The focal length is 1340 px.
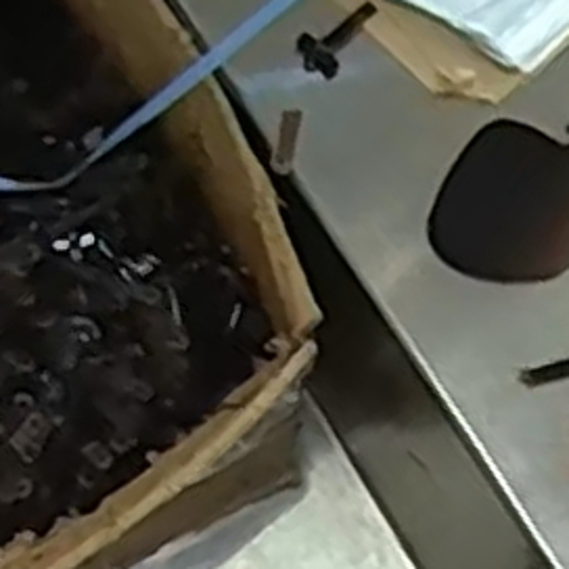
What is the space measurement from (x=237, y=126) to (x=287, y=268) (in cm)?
5.1

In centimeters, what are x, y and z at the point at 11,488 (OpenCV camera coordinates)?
(-9.3, 7.0, 44.7)

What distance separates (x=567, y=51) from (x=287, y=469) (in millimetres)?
186

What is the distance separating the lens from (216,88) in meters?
0.453

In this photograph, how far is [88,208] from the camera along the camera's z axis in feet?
1.582

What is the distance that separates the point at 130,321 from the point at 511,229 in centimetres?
13.4

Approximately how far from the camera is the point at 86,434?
0.459 m

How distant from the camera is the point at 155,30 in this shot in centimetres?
47.9

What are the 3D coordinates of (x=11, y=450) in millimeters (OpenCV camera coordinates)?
(-94, 57, 452)

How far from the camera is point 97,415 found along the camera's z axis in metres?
0.461

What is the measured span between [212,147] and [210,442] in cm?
10.6

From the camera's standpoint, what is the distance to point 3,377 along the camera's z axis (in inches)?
18.27

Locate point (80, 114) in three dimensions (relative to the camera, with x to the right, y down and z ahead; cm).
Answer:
(-7.6, -6.4, 50.1)

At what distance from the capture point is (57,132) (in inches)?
19.70

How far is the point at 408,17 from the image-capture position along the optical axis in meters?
0.462

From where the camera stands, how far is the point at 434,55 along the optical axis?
457 millimetres
